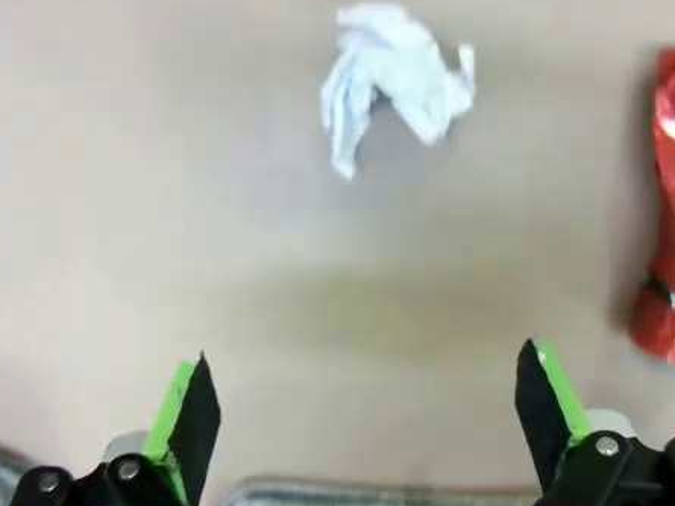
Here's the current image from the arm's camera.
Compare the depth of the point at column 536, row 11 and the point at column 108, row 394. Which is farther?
point at column 108, row 394
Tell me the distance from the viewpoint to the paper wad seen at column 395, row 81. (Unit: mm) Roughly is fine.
202
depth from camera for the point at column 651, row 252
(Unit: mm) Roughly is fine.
216
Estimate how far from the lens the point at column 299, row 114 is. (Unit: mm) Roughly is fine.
220
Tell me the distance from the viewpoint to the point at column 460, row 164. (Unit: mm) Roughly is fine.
217
